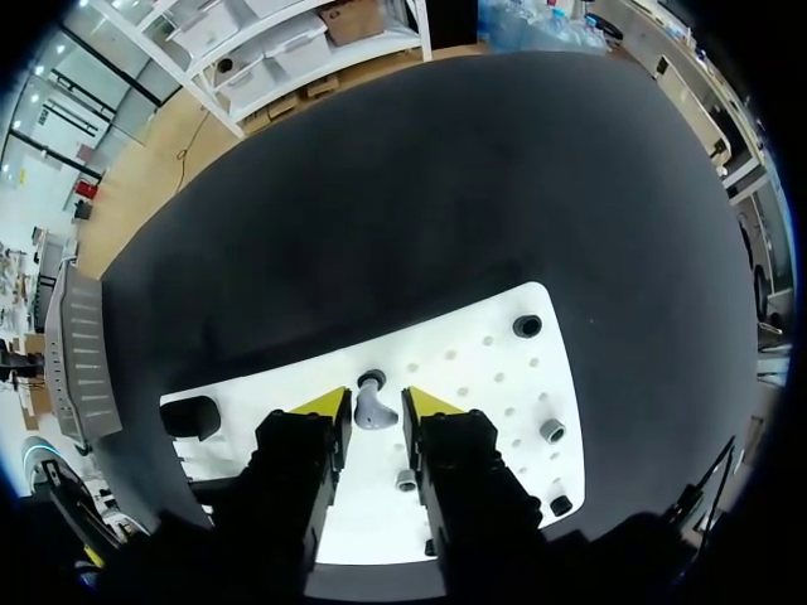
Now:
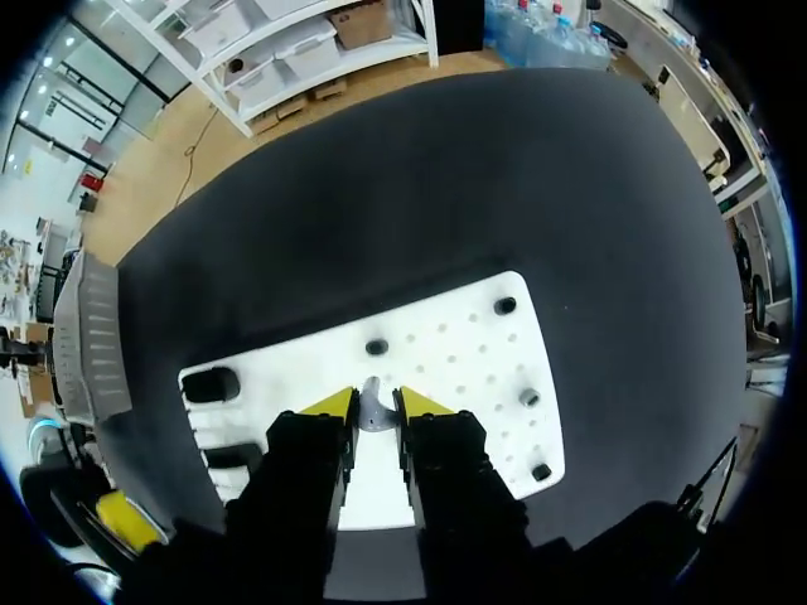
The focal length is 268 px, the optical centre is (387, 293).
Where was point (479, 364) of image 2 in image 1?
[496, 396]
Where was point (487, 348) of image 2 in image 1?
[504, 376]
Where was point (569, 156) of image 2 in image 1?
[587, 147]
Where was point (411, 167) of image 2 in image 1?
[409, 158]
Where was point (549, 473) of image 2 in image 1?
[569, 506]
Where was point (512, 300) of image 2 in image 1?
[535, 319]
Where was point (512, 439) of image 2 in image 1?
[531, 474]
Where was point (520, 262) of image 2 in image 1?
[541, 271]
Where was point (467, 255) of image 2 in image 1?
[479, 263]
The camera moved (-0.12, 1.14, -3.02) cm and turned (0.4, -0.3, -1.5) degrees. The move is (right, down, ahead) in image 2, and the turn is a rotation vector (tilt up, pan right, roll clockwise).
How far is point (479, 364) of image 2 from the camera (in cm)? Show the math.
Same point in image 1: (496, 396)
Lens distortion: too large to triangulate
Depth by eye ~ 15.0 cm
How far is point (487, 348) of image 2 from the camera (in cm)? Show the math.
Same point in image 1: (504, 376)
Lens distortion: too large to triangulate
Depth by eye ~ 15.0 cm
